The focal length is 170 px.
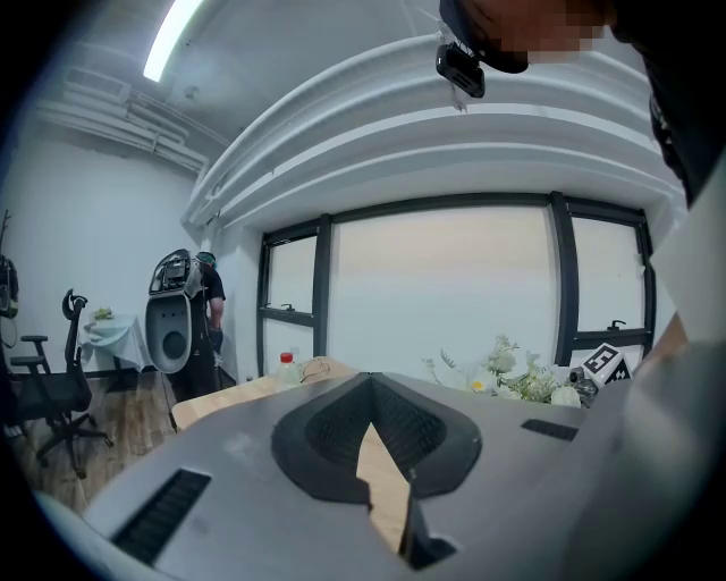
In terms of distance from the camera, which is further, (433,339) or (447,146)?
(433,339)

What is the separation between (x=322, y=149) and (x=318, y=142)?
10.6 centimetres

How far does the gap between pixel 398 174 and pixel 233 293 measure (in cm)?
178.7

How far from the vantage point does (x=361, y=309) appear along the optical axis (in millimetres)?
1220

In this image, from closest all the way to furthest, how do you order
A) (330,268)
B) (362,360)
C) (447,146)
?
1. (447,146)
2. (362,360)
3. (330,268)

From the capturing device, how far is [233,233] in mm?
1594

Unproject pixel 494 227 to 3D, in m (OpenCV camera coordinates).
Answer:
(0.776, -0.387, 0.864)

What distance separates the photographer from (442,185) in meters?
0.856

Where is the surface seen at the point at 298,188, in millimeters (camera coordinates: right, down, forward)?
(-510, -782, 1149)

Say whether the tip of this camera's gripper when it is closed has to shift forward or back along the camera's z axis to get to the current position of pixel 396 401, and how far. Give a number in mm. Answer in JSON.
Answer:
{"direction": "back", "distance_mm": 29}

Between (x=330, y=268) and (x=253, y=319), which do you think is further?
(x=253, y=319)

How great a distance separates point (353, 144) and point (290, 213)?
75.6cm

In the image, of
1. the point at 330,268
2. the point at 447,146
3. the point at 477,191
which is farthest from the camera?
the point at 330,268

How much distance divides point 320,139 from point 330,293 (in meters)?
1.045

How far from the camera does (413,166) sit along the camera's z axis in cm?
76.4

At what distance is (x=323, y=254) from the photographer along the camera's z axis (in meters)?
1.308

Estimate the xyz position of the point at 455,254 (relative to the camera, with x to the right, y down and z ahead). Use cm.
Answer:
(54.5, -22.2, 96.3)

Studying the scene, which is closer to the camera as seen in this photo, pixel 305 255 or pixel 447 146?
pixel 447 146

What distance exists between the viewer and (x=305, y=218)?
139.3 cm

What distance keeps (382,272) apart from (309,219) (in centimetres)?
83.9

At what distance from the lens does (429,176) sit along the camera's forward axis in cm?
79.2

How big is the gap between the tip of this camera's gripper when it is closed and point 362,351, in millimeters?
1155

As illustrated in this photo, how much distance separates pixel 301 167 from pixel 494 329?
1.626m

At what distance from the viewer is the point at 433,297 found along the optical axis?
100.6cm

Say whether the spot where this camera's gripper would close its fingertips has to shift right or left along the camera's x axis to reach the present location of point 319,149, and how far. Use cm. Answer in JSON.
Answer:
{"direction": "left", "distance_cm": 29.4}

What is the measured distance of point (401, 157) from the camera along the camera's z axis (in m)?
0.799

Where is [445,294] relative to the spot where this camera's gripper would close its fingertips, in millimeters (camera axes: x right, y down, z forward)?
(470, -33, 869)
